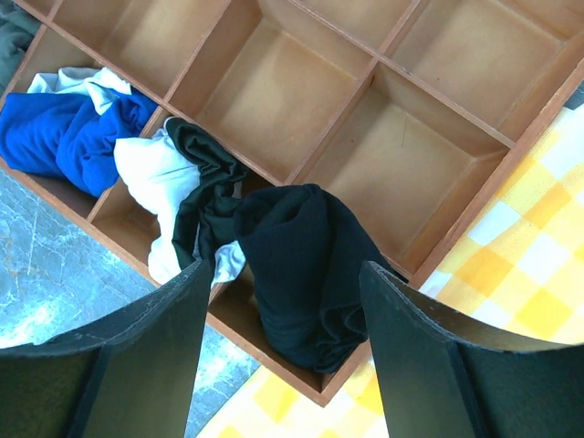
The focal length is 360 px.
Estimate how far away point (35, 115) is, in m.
0.203
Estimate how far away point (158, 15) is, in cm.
23.9
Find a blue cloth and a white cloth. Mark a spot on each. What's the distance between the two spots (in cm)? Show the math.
Blue cloth: pixel (53, 134), depth ≈ 20.4 cm
White cloth: pixel (92, 82), depth ≈ 20.1 cm
Offset in the image plane ≈ 3.8 cm
Depth offset = 20.4 - 20.1 = 0.3 cm
Straight-line distance = √(offset in the image plane² + depth offset²) = √(3.8² + 0.3²) = 3.8 cm
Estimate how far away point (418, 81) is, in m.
0.181
